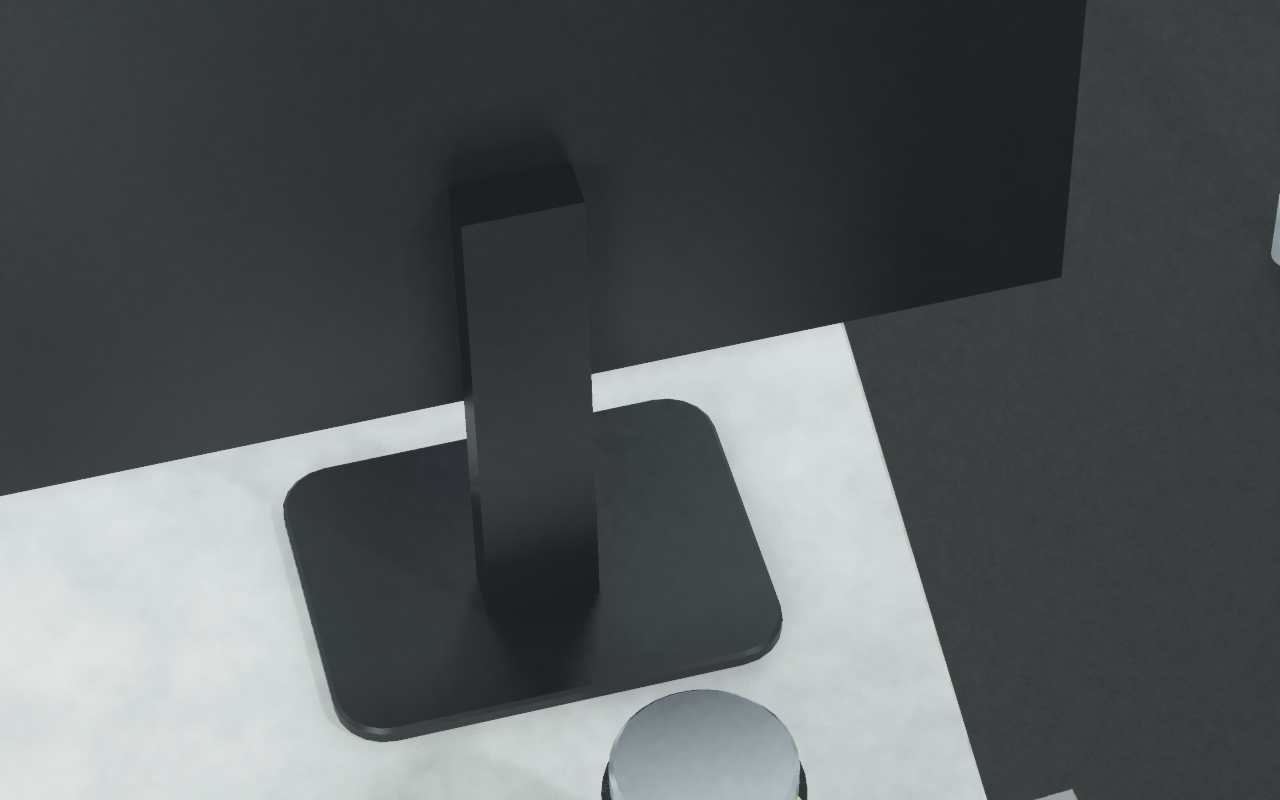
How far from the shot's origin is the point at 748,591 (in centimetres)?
194.1

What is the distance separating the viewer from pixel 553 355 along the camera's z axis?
71.15 inches

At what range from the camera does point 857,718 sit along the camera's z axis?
1902 mm

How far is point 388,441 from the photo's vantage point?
2.02 m

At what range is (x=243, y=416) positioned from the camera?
71.79 inches

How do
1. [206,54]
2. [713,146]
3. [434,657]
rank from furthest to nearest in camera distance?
[434,657] > [713,146] > [206,54]

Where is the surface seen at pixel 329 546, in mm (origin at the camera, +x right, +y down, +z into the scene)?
(-152, 71, 1964)

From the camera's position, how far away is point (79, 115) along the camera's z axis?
65.47 inches

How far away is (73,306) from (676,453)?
0.37 meters

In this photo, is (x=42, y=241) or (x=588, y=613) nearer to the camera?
(x=42, y=241)

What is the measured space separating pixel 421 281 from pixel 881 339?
118.3 centimetres

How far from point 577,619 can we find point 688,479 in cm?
10.3

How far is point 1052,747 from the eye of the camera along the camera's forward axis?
8.835 feet

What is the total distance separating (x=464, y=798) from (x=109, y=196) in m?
0.35

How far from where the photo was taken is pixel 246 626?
1.95m

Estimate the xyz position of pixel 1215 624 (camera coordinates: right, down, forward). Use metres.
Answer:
(0.395, 0.154, 2.760)

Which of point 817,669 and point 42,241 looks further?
point 817,669
